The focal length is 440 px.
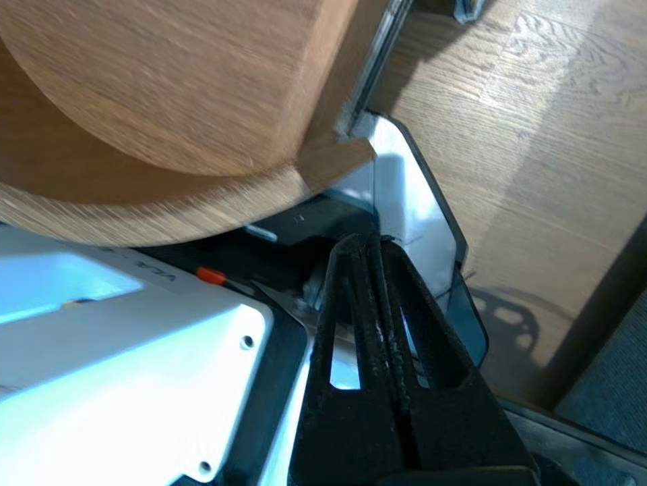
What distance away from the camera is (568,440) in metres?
0.26

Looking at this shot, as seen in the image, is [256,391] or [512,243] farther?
[512,243]

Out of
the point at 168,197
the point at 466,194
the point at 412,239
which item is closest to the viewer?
the point at 168,197

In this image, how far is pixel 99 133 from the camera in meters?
0.29

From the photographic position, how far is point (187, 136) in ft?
0.91

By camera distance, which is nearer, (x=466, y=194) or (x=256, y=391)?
(x=256, y=391)

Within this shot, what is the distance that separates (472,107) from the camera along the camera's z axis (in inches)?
27.86

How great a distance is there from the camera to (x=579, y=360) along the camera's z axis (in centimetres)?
76.5

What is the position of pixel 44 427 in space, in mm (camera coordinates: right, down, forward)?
(-97, 64, 145)

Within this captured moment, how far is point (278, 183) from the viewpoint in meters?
0.16

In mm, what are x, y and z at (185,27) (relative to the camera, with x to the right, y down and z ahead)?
(-84, -131, 259)

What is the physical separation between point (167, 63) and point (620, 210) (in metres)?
0.70

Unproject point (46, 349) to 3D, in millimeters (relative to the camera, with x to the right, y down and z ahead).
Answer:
(-101, 39, 152)

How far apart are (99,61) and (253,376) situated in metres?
0.23

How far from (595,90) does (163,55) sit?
0.65 metres

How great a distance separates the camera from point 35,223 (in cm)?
18.9

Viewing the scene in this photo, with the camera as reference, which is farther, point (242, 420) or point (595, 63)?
point (595, 63)

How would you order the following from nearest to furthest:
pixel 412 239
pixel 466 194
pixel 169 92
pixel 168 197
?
pixel 168 197 → pixel 169 92 → pixel 412 239 → pixel 466 194

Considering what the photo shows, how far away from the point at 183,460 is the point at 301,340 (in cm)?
12.2

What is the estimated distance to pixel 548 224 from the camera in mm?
724

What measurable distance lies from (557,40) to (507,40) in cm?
6.9

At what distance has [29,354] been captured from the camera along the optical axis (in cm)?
14.7

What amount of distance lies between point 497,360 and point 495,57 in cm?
52.2
